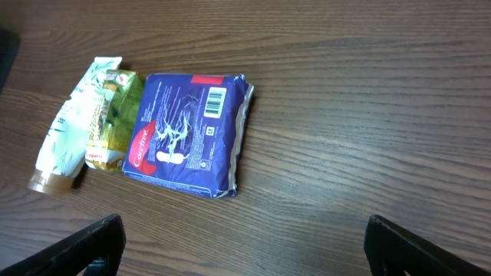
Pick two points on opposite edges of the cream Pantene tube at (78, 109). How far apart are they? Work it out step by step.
Actual size ≈ 21.3 cm
Opposite edges: (48, 192), (98, 57)
Apparent size = sqrt((98 - 48)^2 + (192 - 57)^2) = 144 px
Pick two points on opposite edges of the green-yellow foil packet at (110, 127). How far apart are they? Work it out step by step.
Actual size ≈ 12.8 cm
Opposite edges: (100, 169), (125, 71)
Apparent size = sqrt((125 - 100)^2 + (169 - 71)^2) = 101 px
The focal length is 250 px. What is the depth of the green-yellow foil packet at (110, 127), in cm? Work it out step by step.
Distance = focal length * actual size / apparent size = 250 * 12.8 / 101 = 31.7 cm
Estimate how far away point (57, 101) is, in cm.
42.0
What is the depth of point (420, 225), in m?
0.23
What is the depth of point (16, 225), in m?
0.39
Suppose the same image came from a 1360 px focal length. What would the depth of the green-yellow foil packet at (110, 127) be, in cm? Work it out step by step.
Distance = focal length * actual size / apparent size = 1360 * 12.8 / 101 = 172.4 cm
